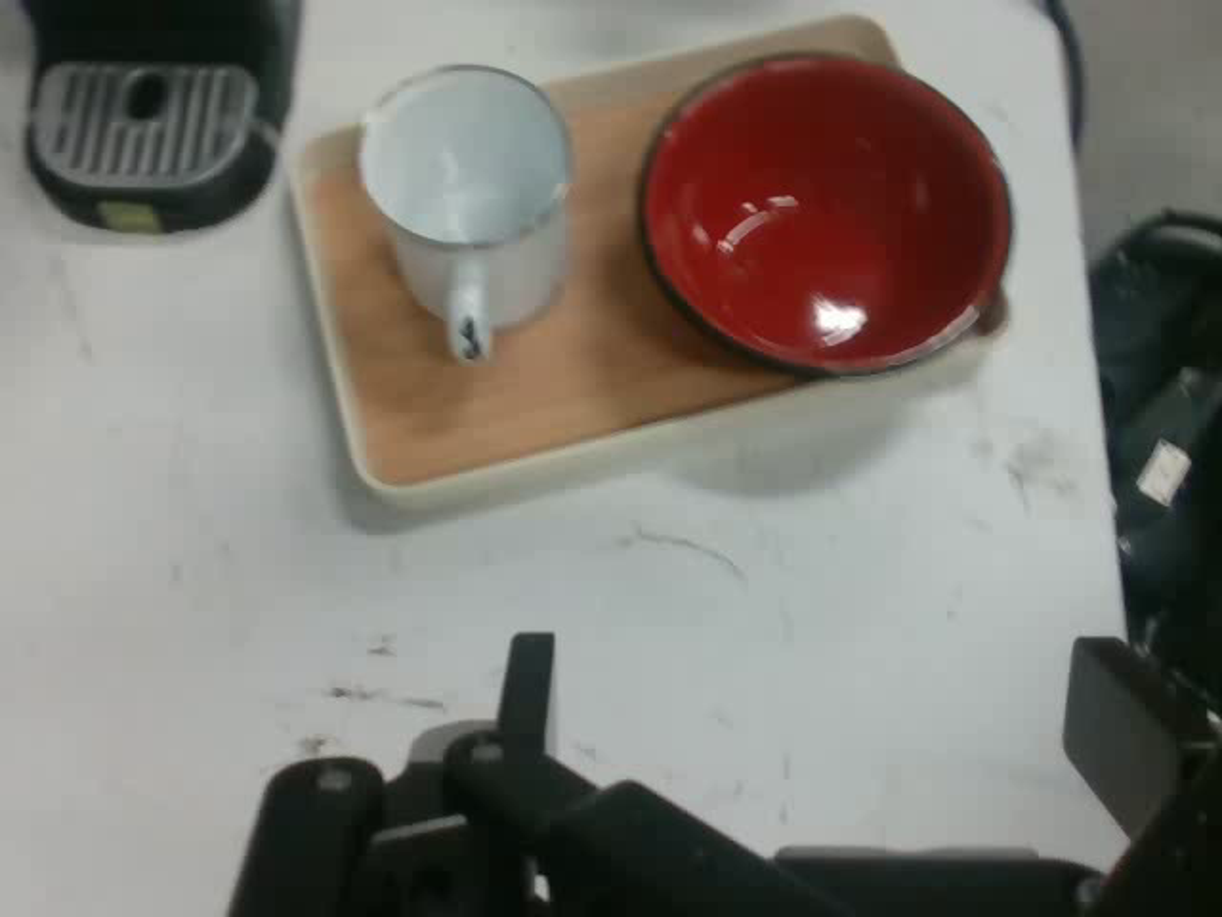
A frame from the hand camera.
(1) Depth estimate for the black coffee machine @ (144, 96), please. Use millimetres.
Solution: About 538 mm
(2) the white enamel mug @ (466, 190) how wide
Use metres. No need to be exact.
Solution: About 0.08 m
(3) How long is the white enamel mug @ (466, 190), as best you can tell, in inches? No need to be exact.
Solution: About 4 in
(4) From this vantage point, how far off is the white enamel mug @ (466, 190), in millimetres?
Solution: About 484 mm
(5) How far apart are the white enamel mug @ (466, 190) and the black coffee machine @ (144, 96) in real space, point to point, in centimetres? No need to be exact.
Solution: About 17 cm
